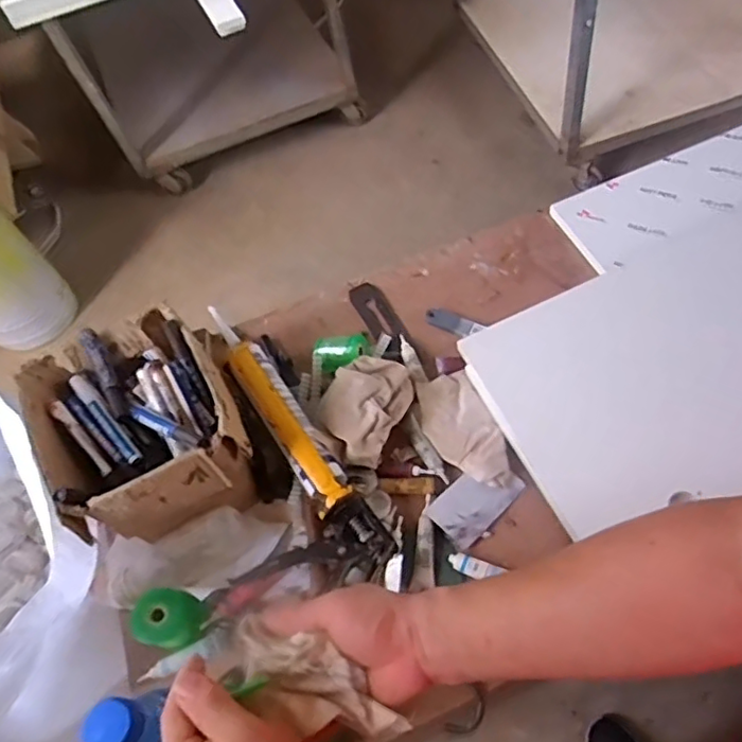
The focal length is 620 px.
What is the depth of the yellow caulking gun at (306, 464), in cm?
75.4
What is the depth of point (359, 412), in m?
0.758
